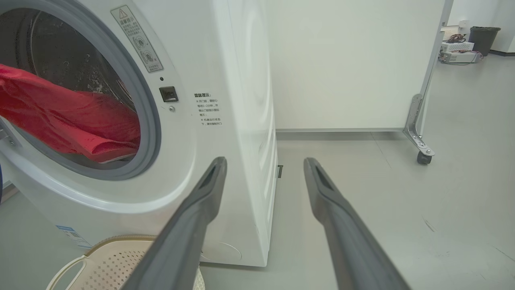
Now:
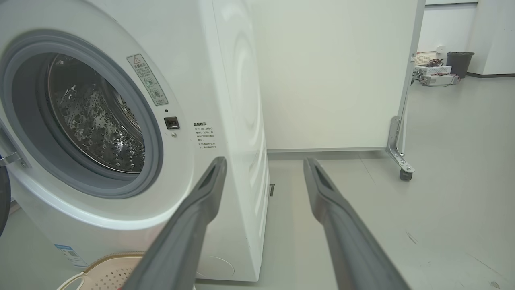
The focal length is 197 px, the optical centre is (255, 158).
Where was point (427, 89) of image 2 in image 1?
[446, 67]
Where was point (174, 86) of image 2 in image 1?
[170, 46]
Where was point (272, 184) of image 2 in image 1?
[280, 165]
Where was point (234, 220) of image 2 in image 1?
[242, 206]
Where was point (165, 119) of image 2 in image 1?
[161, 89]
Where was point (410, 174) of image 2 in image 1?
[429, 157]
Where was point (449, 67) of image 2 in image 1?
[471, 44]
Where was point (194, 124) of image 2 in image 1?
[196, 95]
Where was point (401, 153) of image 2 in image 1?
[420, 135]
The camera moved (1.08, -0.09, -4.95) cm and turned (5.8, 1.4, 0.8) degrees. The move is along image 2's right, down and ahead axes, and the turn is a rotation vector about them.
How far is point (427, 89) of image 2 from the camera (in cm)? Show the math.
Match in image 1: (446, 67)
Lens distortion: too large to triangulate
Depth: about 205.9 cm
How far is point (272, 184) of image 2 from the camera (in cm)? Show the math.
Match in image 1: (280, 165)
Lens distortion: small
With the camera's turn undone = (280, 165) rotated by (-5.8, -1.4, -0.8) degrees = (276, 185)
Disparity in x = 276 - 272 = 4 px, too small to triangulate
Depth: about 92.6 cm
